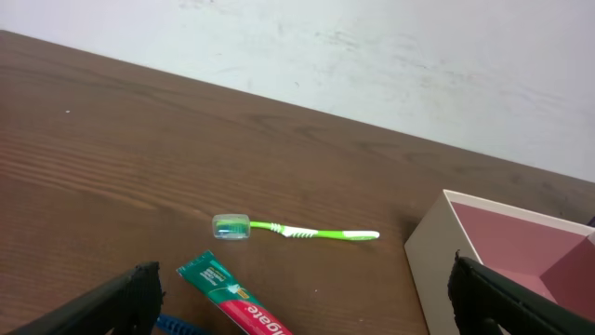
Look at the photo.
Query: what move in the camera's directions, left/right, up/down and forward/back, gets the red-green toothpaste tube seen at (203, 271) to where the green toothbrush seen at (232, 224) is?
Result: Right by 0.015 m, up by 0.031 m and forward by 0.049 m.
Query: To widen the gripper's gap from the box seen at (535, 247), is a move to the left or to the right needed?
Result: Left.
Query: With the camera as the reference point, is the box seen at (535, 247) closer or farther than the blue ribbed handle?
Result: Farther.
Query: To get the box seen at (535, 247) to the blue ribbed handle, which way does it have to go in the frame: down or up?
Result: Down.
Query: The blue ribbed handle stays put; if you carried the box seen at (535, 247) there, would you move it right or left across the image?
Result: Left.
